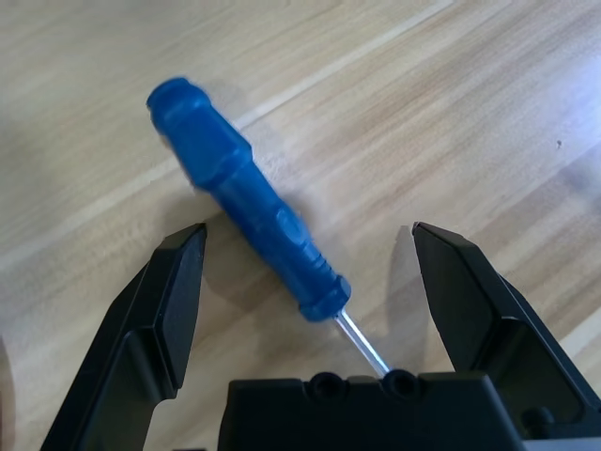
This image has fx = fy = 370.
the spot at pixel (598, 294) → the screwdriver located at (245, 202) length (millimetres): 139
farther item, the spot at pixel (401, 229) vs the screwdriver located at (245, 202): spot at pixel (401, 229)
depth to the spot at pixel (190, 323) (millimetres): 104
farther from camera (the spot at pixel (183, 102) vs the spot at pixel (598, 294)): spot at pixel (598, 294)
